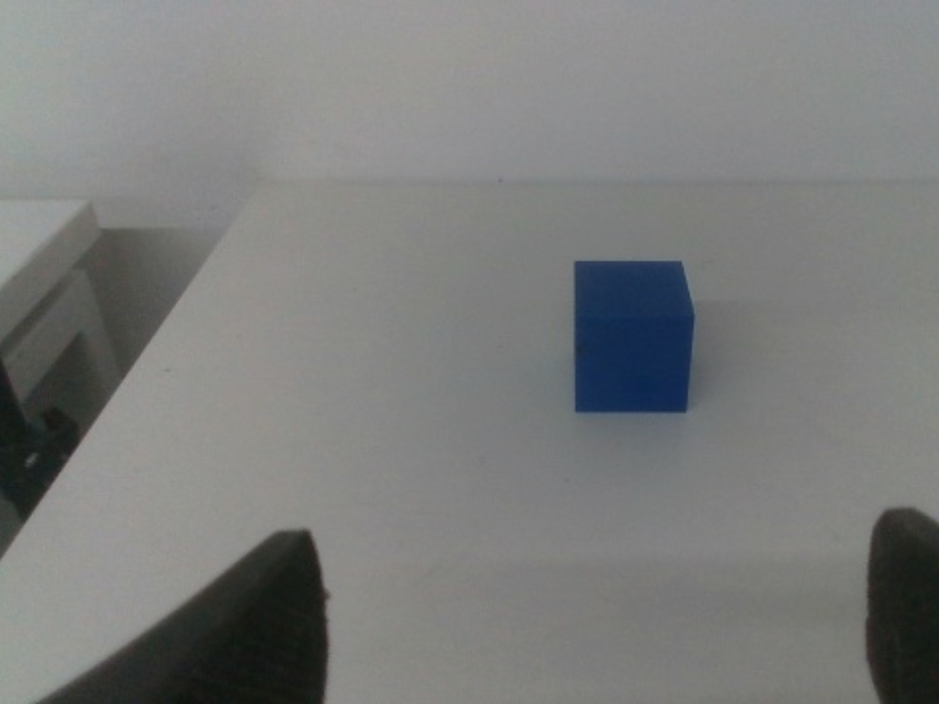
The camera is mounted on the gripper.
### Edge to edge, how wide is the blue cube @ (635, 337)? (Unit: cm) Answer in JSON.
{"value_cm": 5.0}

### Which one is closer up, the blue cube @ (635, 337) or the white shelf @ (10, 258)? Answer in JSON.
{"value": "blue cube"}

